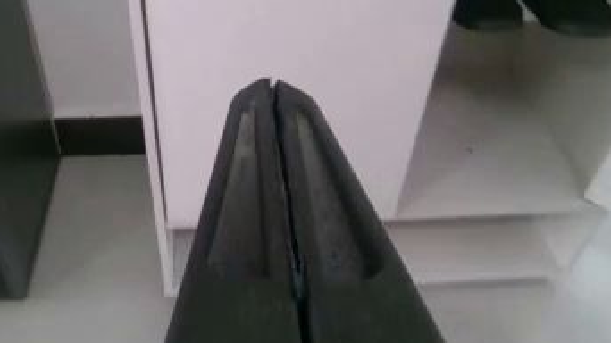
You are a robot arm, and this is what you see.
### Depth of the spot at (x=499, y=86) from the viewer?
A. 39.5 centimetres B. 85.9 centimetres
B

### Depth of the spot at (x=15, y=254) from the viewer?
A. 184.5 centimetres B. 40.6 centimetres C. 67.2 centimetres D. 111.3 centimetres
C

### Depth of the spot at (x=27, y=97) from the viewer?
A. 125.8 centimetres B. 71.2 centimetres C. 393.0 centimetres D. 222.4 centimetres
B

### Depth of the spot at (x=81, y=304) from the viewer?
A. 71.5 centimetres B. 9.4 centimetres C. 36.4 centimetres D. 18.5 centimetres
A

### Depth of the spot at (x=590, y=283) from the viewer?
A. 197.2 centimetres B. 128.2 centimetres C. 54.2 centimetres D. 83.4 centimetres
D

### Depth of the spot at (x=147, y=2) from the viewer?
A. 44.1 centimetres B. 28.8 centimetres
A

